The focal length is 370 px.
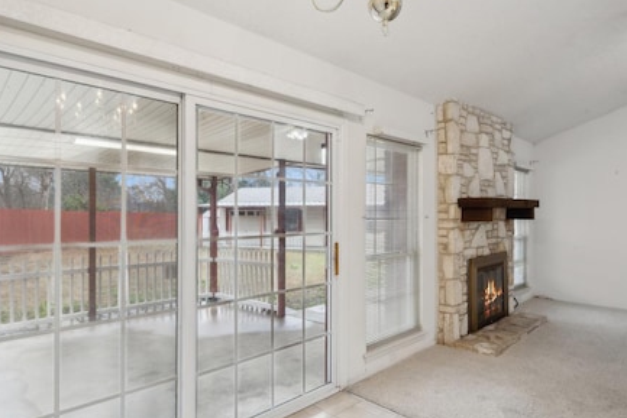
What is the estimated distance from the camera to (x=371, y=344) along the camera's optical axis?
349cm

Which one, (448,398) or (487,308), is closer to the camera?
(448,398)

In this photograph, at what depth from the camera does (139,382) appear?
6.93 feet

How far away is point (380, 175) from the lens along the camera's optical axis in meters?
3.68

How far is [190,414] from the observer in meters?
2.19

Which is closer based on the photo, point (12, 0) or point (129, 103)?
point (12, 0)

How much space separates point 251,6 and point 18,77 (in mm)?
1278

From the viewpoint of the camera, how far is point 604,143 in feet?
18.7

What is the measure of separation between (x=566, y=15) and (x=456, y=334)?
3.21 metres

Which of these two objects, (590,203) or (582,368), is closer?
(582,368)

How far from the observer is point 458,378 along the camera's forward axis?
10.5 feet

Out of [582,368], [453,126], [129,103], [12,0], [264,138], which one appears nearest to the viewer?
[12,0]

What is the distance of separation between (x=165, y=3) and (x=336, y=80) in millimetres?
1358

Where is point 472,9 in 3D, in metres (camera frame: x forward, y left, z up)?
(2.73, -1.17, 1.45)

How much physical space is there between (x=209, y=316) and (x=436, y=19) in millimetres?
2650

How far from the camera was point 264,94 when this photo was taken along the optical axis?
8.59 ft

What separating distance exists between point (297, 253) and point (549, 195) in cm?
550

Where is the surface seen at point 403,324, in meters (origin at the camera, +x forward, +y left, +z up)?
(3.93, -0.99, -1.27)

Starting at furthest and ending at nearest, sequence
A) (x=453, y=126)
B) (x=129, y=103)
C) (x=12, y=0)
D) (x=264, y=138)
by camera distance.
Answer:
(x=453, y=126)
(x=264, y=138)
(x=129, y=103)
(x=12, y=0)

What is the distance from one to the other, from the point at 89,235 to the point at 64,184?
0.28 meters

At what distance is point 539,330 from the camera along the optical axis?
451 cm

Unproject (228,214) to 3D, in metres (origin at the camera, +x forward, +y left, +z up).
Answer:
(2.46, 0.55, -0.04)

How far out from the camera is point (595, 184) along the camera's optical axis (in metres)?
5.77
